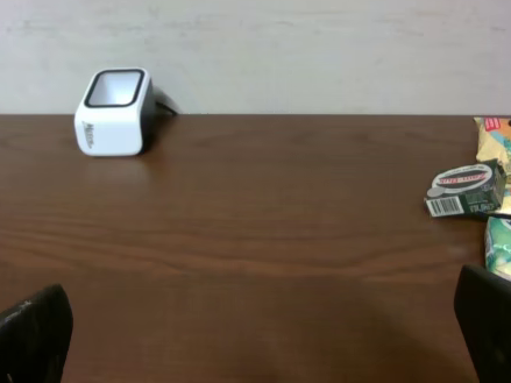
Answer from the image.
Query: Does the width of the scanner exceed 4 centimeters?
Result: Yep
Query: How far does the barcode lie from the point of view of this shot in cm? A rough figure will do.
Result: 36 centimeters
